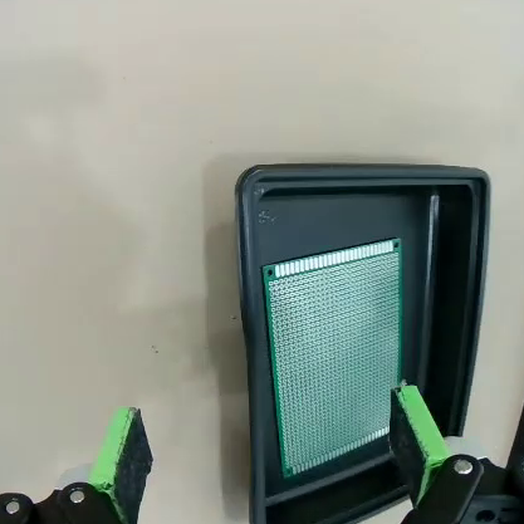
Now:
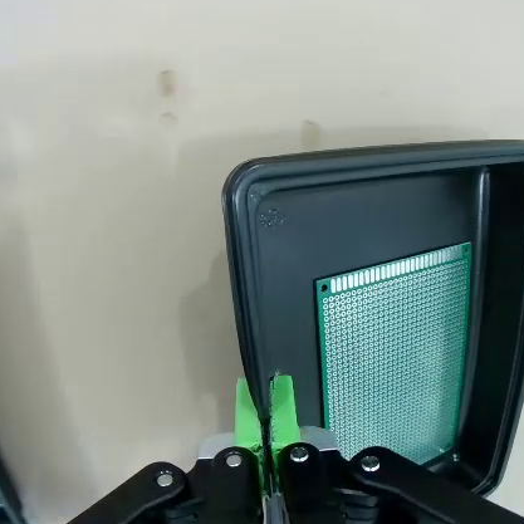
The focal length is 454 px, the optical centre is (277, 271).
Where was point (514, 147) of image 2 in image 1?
moved
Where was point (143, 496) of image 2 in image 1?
on the gripper
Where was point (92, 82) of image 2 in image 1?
out of view
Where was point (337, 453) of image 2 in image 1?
on the gripper
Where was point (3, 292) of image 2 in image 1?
out of view
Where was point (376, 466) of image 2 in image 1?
on the gripper
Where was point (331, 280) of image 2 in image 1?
moved
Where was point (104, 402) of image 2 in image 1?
out of view
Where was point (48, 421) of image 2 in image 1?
out of view
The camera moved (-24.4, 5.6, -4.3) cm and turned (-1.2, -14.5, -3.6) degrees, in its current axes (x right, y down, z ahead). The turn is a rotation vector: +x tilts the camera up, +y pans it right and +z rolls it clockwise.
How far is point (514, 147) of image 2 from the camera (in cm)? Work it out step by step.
Same point in image 1: it moved, so can't triangulate
Depth by eye ≈ 14.4 cm
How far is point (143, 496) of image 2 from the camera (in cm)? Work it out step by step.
Same point in image 1: it moves with the camera, so can't triangulate
Depth by eye ≈ 8.8 cm
